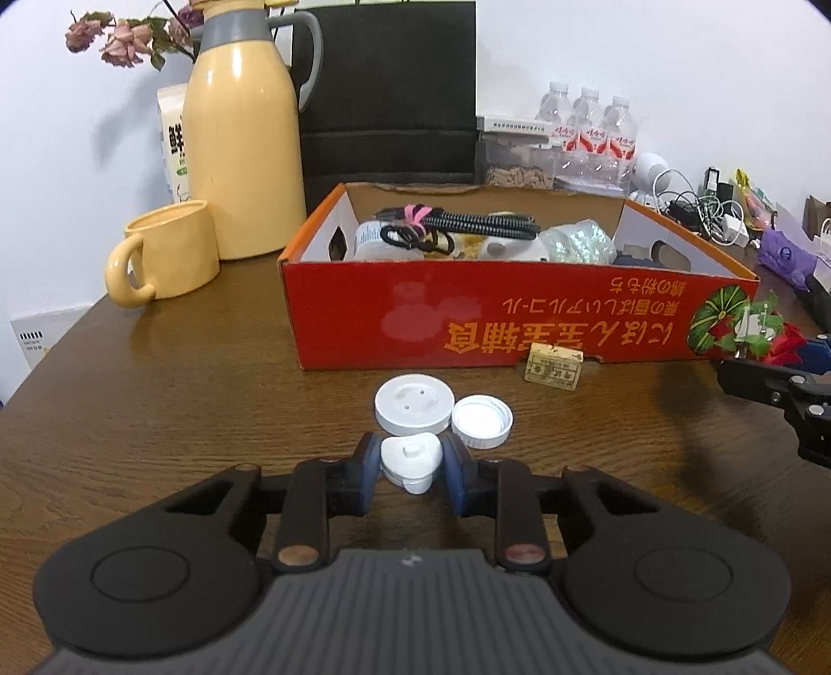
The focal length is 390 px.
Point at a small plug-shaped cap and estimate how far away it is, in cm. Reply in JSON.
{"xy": [410, 458], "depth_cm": 16.2}
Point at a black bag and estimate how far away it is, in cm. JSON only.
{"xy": [389, 94], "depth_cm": 44.5}
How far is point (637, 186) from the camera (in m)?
0.594
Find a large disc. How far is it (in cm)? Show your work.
Pixel: (414, 404)
Opposite edges: (374, 405), (454, 405)
Apparent size = 454 - 374 = 80 px
Actual size: about 4.0 cm
Depth = focal length * actual size / apparent size = 390 * 4.0 / 80 = 19.5 cm
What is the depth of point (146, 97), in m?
0.465
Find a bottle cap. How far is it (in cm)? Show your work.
Pixel: (482, 420)
Opposite edges: (451, 422), (512, 422)
Apparent size = 512 - 451 = 61 px
Actual size: about 3.0 cm
Depth = focal length * actual size / apparent size = 390 * 3.0 / 61 = 19.2 cm
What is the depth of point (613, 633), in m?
0.037
